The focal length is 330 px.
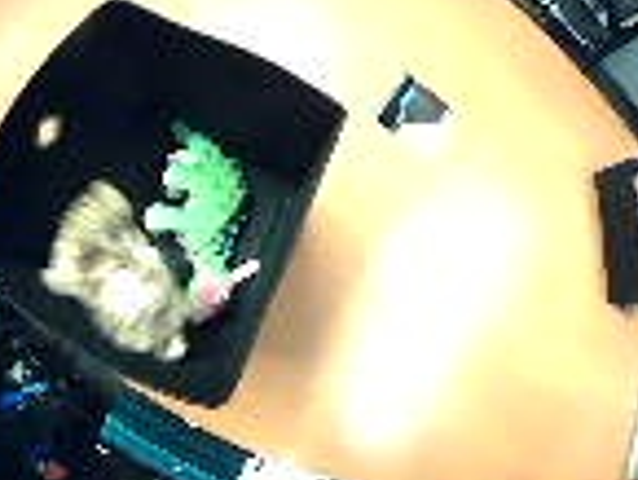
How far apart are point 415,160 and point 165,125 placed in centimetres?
44.7

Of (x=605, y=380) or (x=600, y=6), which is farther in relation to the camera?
(x=600, y=6)

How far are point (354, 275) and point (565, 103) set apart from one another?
84.1 cm

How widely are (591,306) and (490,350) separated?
0.358 metres

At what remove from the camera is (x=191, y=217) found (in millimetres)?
454

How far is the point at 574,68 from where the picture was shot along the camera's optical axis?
0.799 m

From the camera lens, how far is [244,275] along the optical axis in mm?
505

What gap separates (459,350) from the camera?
568 millimetres

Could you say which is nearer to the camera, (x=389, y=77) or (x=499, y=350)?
(x=499, y=350)

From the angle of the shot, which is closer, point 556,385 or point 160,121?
point 160,121

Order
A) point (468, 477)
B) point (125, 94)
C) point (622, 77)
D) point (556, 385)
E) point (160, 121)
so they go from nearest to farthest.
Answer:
point (125, 94), point (160, 121), point (468, 477), point (556, 385), point (622, 77)

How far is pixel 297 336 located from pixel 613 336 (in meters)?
0.832

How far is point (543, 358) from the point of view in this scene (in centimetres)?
59.9

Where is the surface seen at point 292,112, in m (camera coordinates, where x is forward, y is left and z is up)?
(0.334, 0.032, 0.131)

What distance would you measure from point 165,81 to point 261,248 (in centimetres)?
27.5

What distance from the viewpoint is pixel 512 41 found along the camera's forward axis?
2.435ft

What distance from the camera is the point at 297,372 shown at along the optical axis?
51.4 cm

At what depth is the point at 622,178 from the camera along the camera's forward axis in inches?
24.32

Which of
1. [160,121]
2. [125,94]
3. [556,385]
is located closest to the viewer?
[125,94]

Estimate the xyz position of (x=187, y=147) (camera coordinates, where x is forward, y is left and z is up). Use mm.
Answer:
(489, 206, 133)

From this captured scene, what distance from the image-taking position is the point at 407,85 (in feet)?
2.078

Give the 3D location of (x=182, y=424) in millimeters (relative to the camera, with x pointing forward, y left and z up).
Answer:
(526, 243, -313)

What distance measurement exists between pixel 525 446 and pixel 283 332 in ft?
1.865
